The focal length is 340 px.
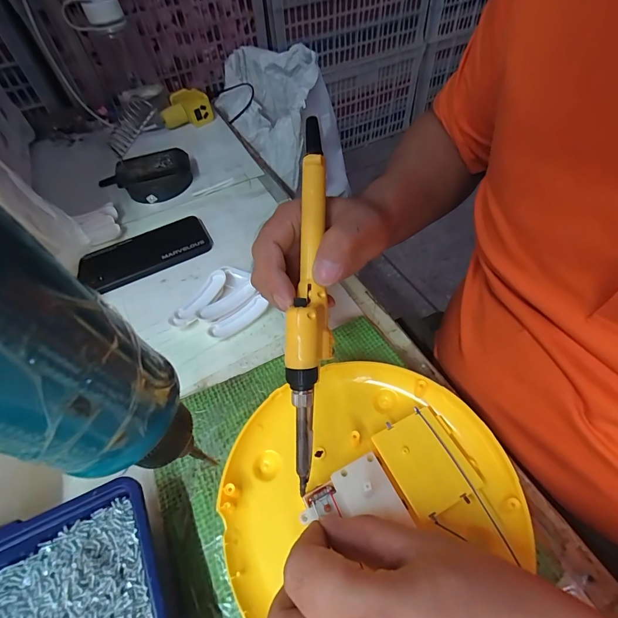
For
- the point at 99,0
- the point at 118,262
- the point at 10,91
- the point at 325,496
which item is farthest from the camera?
the point at 10,91

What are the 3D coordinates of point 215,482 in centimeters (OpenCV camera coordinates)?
(-7.0, 13.0, 25.0)

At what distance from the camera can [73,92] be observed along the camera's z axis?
124.1cm

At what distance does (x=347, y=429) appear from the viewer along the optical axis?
0.252m

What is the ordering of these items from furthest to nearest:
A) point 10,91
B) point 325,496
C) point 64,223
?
point 10,91
point 64,223
point 325,496

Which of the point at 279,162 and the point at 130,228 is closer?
the point at 130,228

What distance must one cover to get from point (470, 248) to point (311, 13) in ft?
3.803

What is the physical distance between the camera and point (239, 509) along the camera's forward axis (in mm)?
226

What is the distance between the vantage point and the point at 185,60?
1.259 metres

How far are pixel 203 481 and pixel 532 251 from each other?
29.1 cm

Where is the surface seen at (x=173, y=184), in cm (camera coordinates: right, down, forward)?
(-20.5, -18.9, 51.1)

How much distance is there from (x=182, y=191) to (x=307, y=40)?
1.355 m

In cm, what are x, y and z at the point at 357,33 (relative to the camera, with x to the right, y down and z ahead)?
(21.7, -123.9, 151.0)

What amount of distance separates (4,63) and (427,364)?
1.548 meters

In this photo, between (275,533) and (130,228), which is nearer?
(275,533)

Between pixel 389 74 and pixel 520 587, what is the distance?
2.116 m

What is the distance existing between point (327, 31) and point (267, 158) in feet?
3.906

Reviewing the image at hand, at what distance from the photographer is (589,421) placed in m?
0.239

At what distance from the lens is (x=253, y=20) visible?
129.7 cm

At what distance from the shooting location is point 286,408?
259 mm

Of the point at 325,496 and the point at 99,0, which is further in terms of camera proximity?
the point at 99,0

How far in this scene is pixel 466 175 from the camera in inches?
13.90

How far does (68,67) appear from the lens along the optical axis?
115.6 centimetres
